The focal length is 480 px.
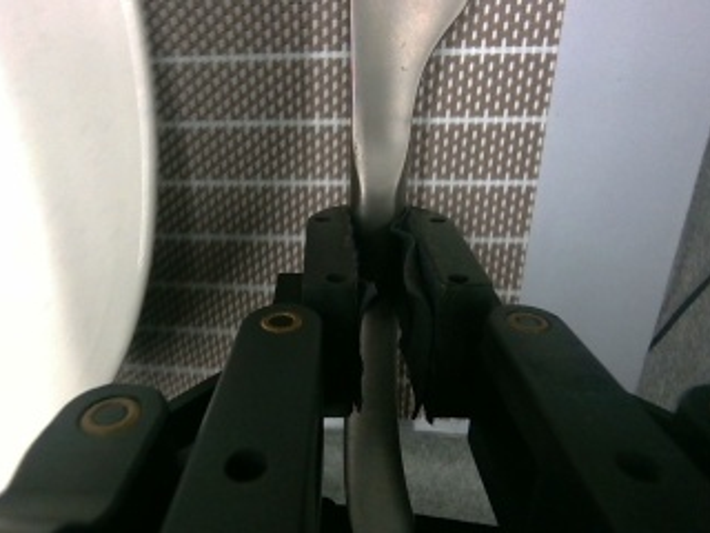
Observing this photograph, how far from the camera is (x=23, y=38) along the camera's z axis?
89 millimetres

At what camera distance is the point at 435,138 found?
10.3cm

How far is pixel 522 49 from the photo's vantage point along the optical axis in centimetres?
9.4

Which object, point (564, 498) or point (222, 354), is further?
point (222, 354)

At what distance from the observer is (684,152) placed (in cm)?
9.9

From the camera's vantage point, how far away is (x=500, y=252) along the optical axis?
111mm

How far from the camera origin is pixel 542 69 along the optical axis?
0.311ft

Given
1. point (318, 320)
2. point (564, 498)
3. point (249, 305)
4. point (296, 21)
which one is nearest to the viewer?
point (564, 498)

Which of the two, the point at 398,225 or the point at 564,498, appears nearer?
the point at 564,498

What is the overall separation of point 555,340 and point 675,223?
58 mm

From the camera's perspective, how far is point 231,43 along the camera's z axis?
3.80 inches

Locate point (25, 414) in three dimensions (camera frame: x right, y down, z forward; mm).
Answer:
(-81, 36, 115)

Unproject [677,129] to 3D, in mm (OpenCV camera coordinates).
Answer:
(65, -27, 98)

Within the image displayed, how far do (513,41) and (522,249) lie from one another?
0.144 ft

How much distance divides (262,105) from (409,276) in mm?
49

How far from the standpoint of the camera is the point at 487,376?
0.248 ft

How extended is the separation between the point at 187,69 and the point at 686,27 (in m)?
0.10
